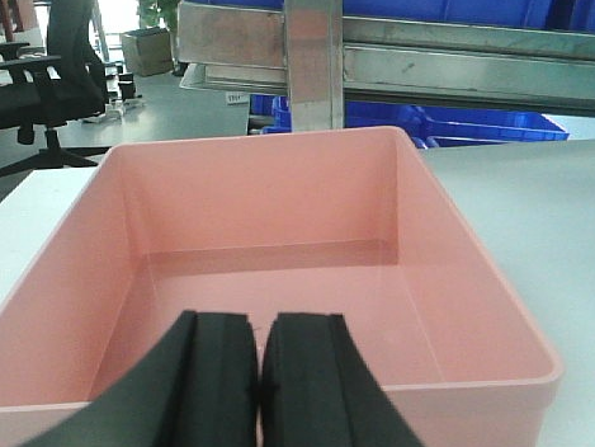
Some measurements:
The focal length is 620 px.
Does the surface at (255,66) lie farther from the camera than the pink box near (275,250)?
Yep.
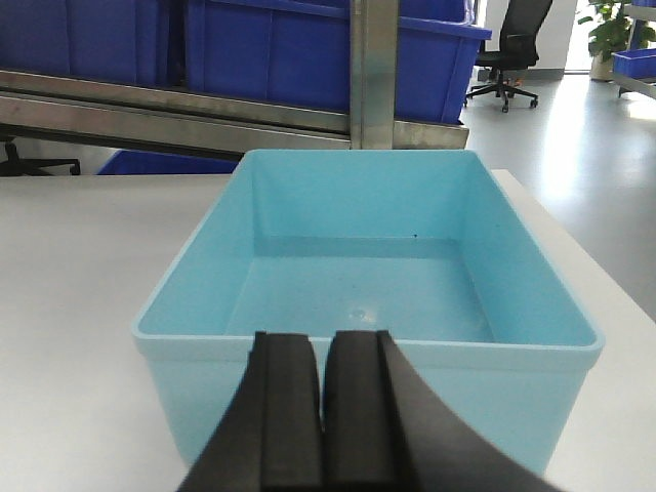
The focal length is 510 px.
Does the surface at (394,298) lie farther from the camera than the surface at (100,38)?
Nope.
